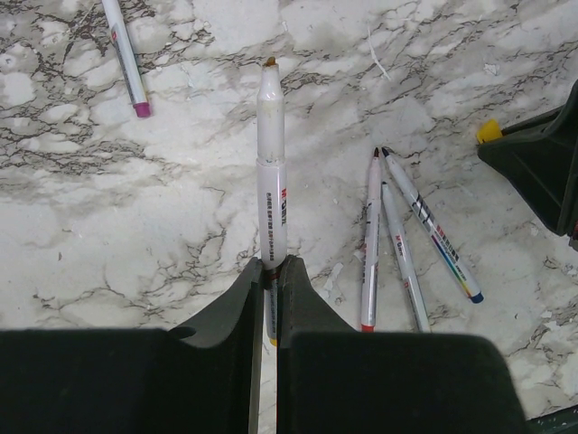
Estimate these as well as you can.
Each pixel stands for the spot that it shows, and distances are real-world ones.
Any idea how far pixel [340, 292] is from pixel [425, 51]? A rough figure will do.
approx. 181 millimeters
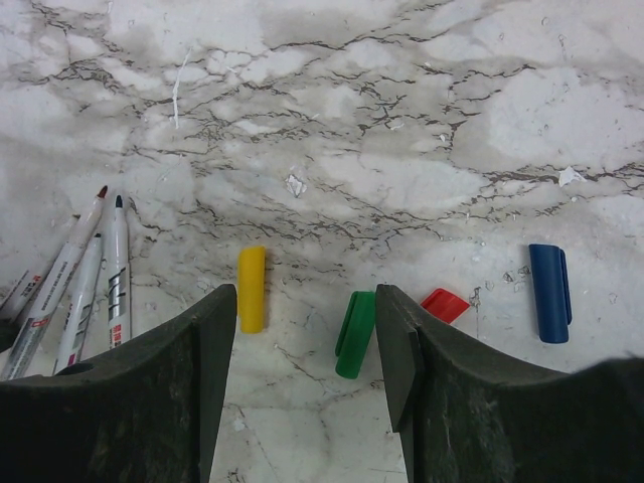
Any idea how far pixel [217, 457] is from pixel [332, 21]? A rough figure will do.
approx. 225 millimeters
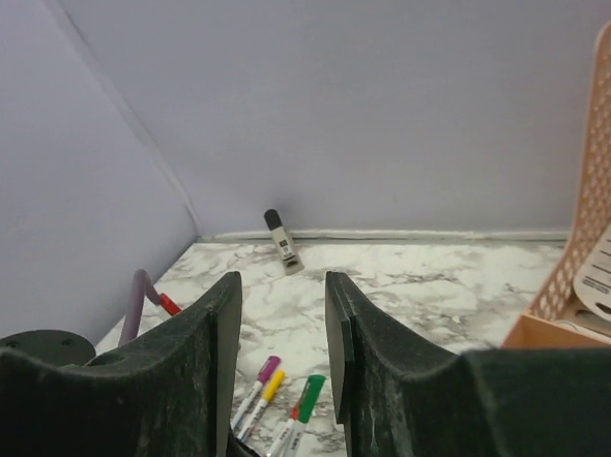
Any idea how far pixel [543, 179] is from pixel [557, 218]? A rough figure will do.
approx. 67 millimeters
